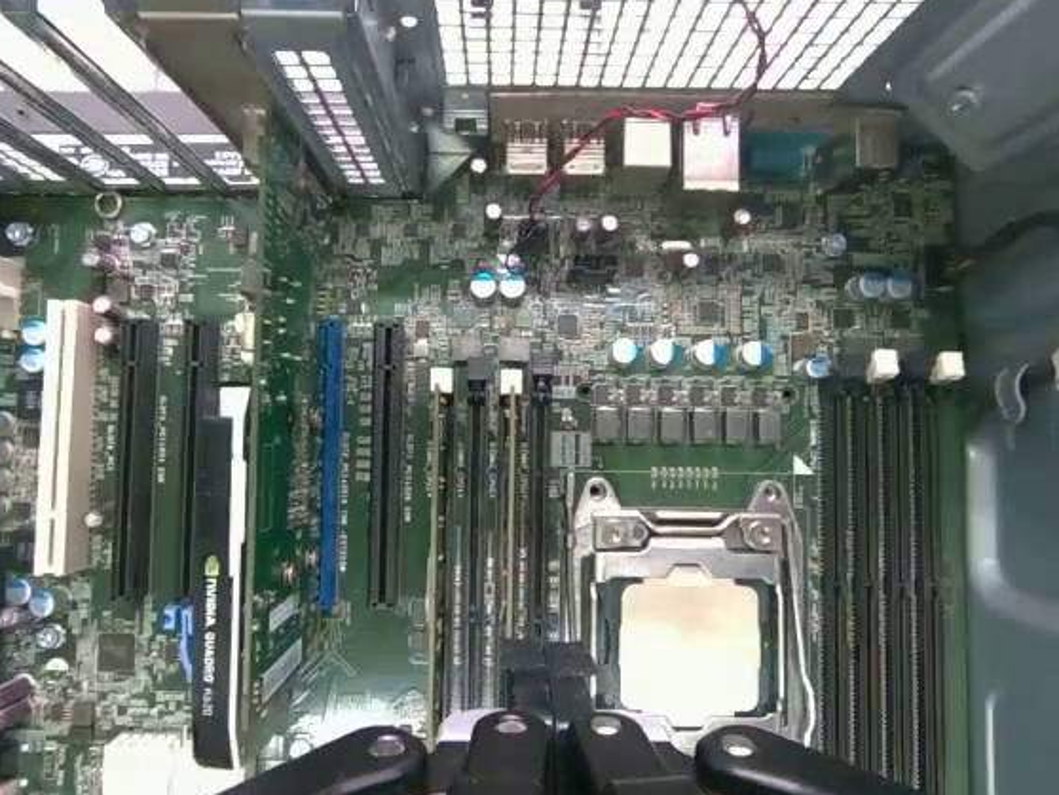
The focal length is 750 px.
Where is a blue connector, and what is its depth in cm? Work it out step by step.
Pixel: (329, 329)
Edges: (330, 319), (330, 610)
Apparent span = 610 − 319 = 291 px
Real span ≈ 9.2 cm
Depth = focal length × real span / apparent span = 750 × 9.2 / 291 = 23.7 cm
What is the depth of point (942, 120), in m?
0.20
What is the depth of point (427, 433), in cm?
24.3
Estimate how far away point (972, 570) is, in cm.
23.8
